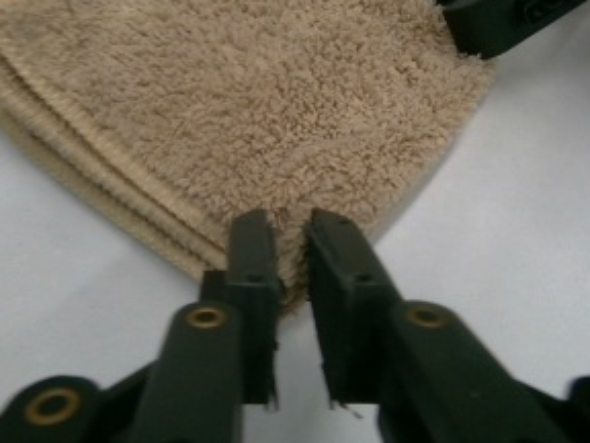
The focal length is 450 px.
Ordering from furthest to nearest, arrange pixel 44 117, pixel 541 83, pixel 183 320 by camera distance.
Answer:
pixel 541 83 → pixel 44 117 → pixel 183 320

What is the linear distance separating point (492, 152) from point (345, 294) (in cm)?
11.4

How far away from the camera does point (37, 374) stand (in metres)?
0.103

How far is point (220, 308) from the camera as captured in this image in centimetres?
6.7

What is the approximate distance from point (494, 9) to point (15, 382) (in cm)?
17.5

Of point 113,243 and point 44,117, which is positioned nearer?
point 44,117

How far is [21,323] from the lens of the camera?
107 mm

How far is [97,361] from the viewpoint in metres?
0.107

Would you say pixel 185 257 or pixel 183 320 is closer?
pixel 183 320

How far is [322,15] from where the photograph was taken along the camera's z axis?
0.150 metres

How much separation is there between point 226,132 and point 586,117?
0.145m

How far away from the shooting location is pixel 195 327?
64mm

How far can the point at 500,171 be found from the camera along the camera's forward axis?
0.161 meters

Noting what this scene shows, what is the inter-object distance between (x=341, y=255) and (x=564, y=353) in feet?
0.309

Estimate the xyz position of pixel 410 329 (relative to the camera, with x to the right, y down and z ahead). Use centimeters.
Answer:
(1.6, 1.5, 6.5)

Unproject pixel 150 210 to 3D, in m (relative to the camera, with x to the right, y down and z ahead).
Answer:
(-0.033, -0.003, 0.099)

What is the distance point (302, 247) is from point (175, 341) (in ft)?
0.143

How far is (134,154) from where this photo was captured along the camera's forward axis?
0.101 m

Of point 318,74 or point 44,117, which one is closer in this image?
point 44,117

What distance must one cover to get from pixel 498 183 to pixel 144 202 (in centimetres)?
11.9

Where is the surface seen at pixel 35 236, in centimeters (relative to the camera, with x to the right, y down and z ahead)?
(-7.2, 0.4, 11.6)

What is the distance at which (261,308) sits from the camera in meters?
0.073

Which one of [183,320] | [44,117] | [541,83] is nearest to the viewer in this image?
[183,320]
